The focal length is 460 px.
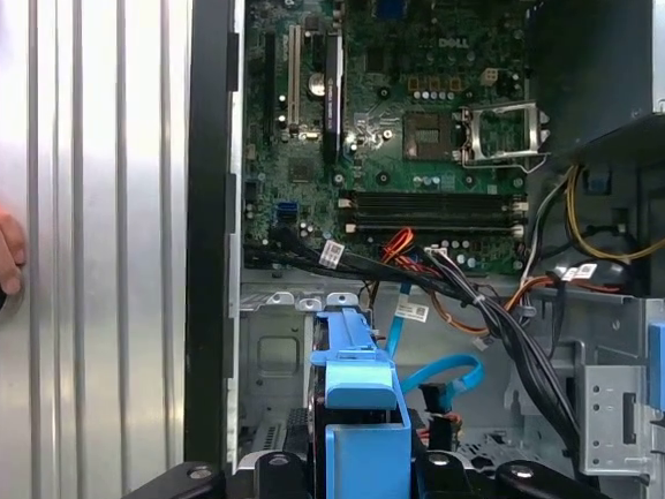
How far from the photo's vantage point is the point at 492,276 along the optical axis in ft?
1.32

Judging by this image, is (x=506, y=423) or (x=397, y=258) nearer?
(x=397, y=258)

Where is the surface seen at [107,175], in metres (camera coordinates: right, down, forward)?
(-0.202, -0.066, 0.405)

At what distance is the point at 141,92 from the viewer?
16.10 inches

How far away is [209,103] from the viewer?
236mm

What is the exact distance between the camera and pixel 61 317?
400 mm

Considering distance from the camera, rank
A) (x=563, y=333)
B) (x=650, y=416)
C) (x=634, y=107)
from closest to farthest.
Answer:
(x=650, y=416), (x=634, y=107), (x=563, y=333)

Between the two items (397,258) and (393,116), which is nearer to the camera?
(397,258)

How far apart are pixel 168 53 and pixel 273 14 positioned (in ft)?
0.34

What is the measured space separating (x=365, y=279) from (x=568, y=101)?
206 millimetres

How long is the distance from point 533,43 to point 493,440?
35.1 centimetres

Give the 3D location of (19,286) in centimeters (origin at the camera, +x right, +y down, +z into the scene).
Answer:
(-26.9, 3.2, 38.1)

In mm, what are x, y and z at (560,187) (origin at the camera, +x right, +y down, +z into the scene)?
(195, -53, 394)

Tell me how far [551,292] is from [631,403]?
0.11 m

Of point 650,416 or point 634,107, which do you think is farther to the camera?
point 634,107

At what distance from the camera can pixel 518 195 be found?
15.48 inches

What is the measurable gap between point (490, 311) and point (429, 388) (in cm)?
12.4

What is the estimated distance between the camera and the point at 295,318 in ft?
1.32

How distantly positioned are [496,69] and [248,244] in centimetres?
25.8

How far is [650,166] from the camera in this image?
39.6 cm

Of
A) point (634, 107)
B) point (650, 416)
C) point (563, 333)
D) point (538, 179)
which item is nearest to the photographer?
point (650, 416)

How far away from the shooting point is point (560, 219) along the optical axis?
1.345ft

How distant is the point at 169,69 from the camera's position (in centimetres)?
41.2
